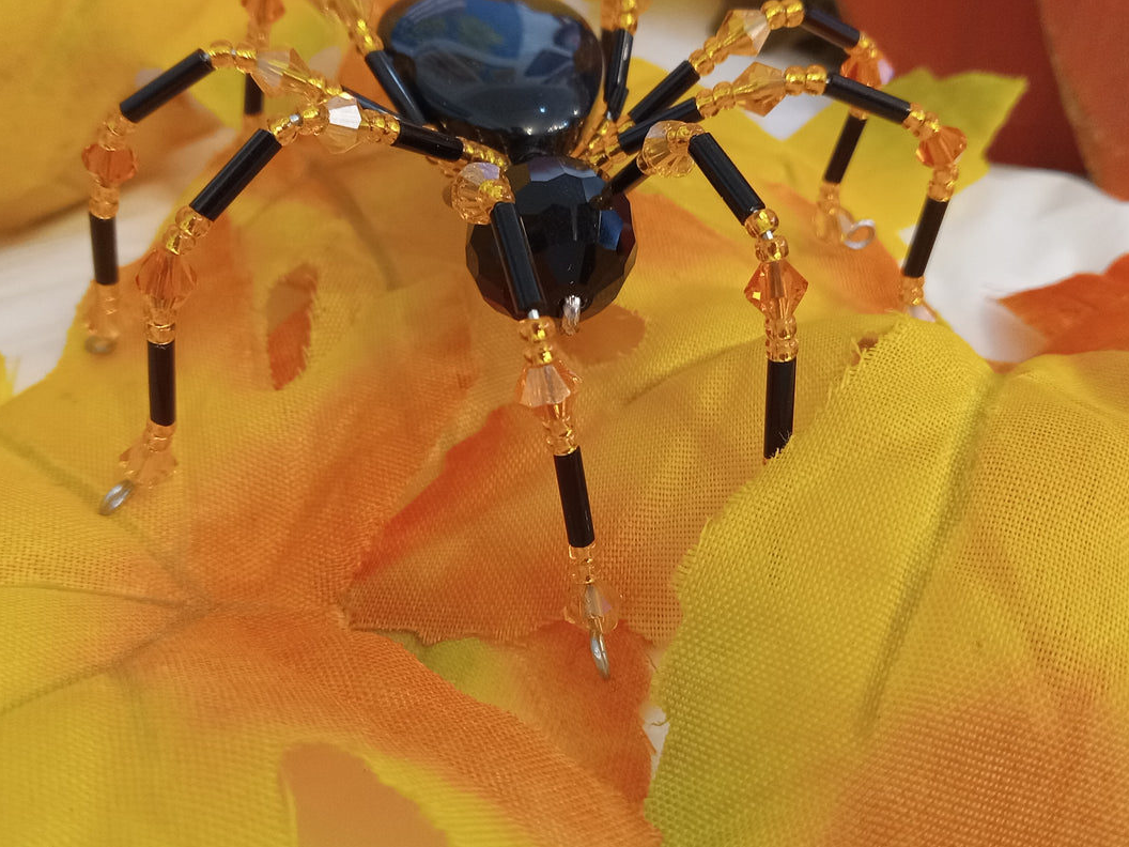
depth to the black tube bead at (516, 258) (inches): 3.3
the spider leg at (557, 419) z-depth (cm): 8.2
